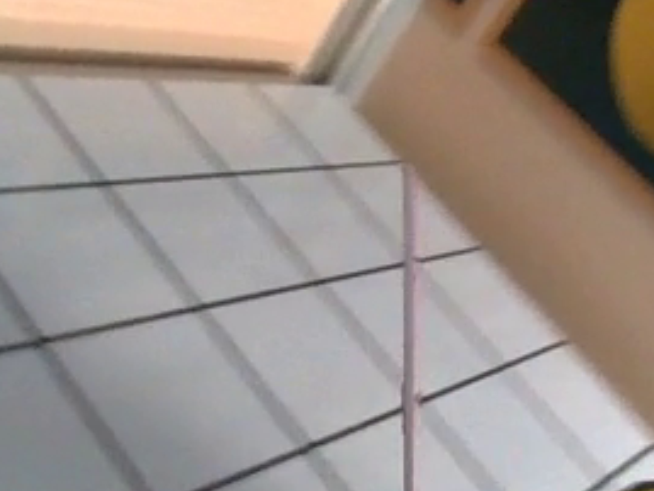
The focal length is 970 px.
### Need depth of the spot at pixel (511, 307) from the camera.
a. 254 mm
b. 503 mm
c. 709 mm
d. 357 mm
c. 709 mm

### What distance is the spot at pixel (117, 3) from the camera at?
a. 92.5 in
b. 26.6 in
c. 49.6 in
b. 26.6 in

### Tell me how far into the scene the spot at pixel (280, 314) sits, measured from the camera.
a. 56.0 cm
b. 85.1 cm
a. 56.0 cm

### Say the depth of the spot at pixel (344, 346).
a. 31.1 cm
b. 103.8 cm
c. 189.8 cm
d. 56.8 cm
d. 56.8 cm

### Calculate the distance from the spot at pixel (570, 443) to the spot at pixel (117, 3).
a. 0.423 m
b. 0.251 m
a. 0.423 m

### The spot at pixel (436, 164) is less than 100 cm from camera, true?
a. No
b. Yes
b. Yes

